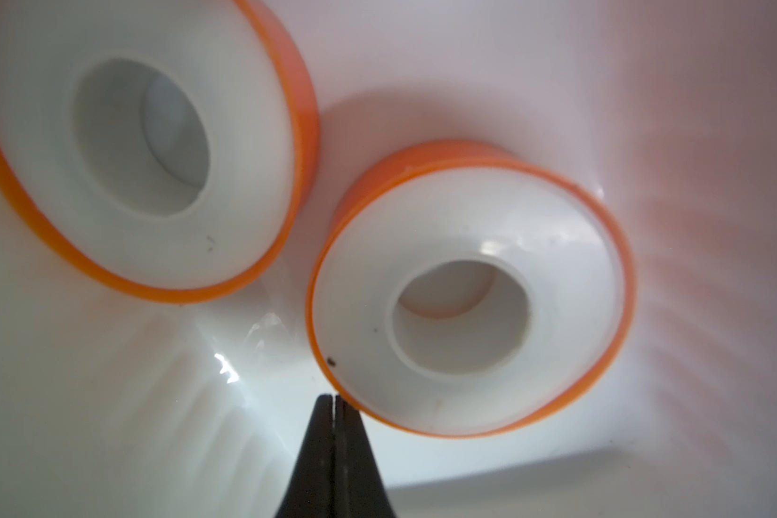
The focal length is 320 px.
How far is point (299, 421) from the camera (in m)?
0.129
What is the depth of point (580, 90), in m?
0.070
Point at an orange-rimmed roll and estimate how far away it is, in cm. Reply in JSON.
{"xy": [450, 214], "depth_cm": 6.2}
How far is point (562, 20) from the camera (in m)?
0.065
